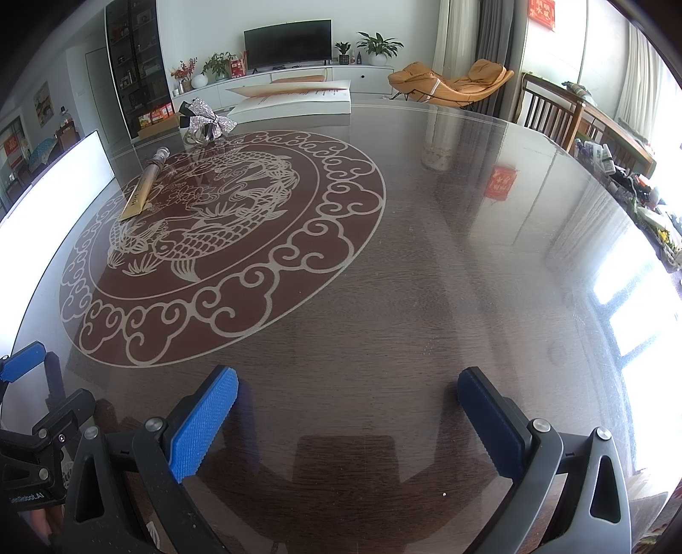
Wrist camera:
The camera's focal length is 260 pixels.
What's the depth to the surface at (205, 458) in inches? 3.5
Compute the norm of the vector from the surface at (247, 380) to the surface at (339, 119). [inches] 14.3
The surface at (339, 119) further away than the surface at (487, 322)? True or false? true
